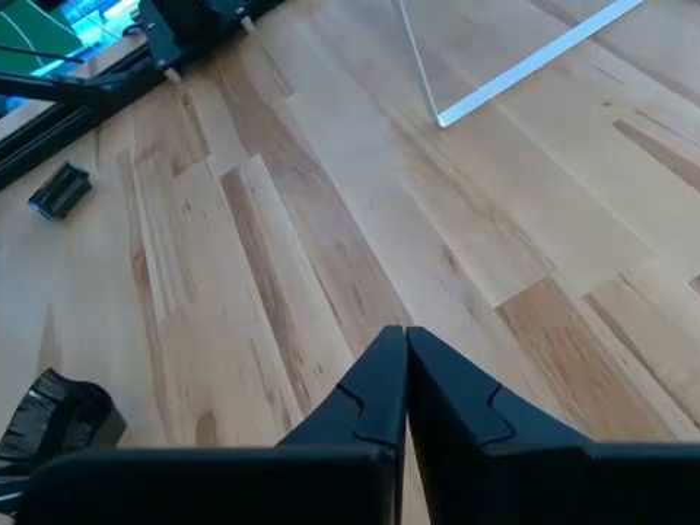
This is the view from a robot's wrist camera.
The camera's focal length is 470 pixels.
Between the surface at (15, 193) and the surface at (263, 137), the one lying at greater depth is the surface at (15, 193).
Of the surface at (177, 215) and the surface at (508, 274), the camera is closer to the surface at (508, 274).
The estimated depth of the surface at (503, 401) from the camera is 6.8 cm.
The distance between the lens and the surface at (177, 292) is 38.6 cm.
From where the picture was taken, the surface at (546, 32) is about 36.9 cm away.
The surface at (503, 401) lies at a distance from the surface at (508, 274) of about 22.7 cm.
